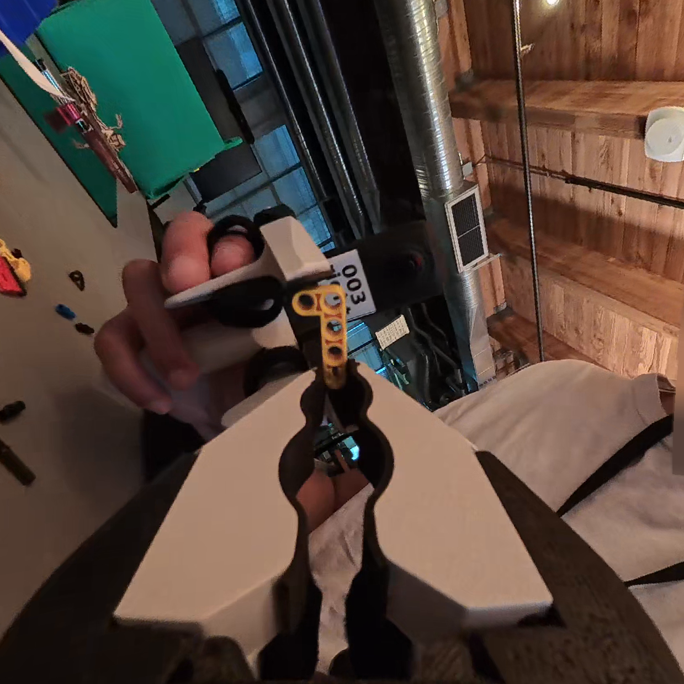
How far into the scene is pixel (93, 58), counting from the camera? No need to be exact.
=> approx. 114 cm
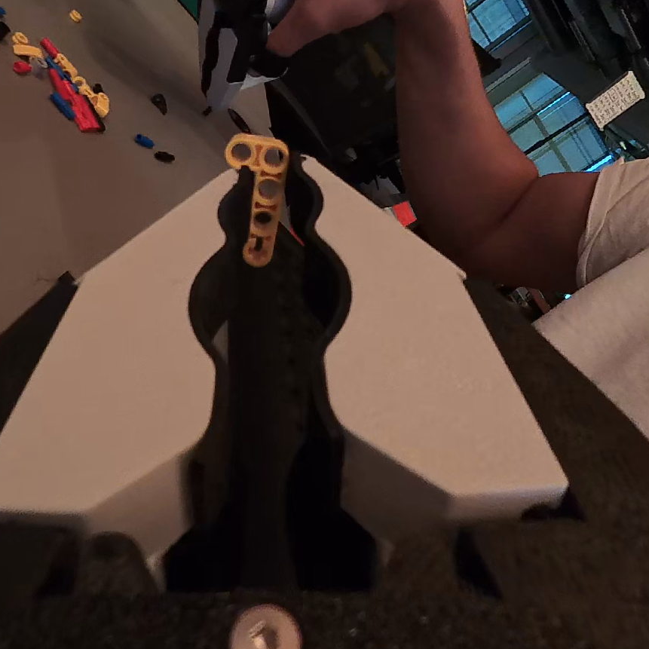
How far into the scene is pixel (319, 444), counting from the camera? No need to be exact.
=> approx. 30 cm
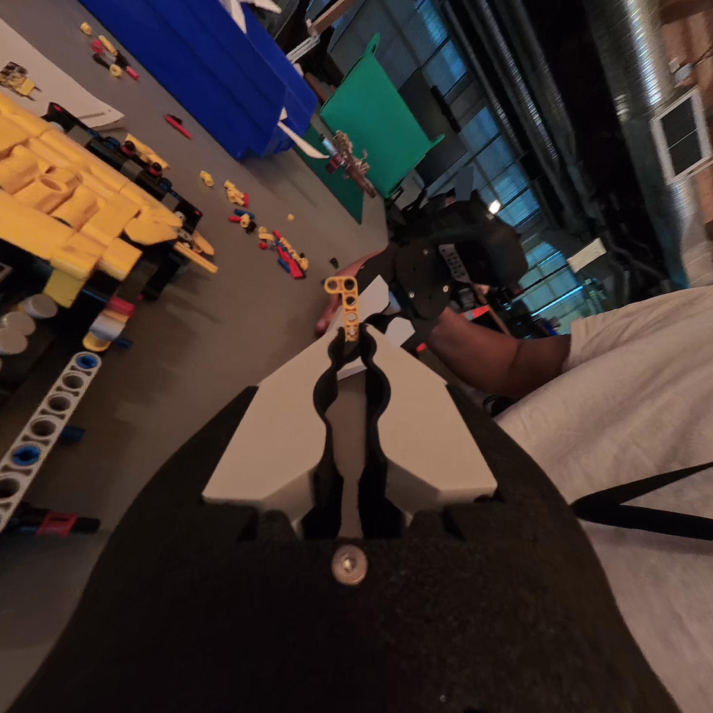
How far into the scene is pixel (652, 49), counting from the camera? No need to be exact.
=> approx. 239 cm
